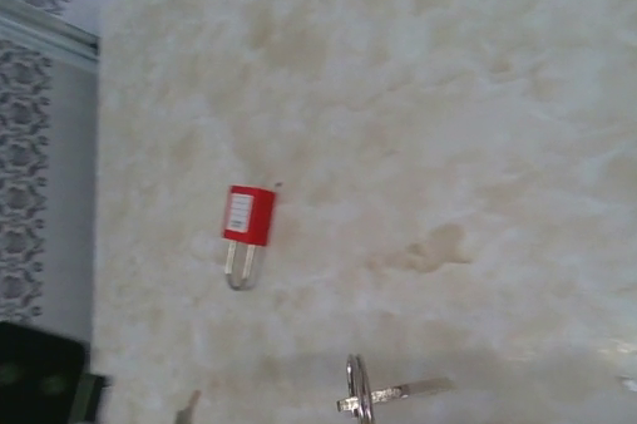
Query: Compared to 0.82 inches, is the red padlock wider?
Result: yes
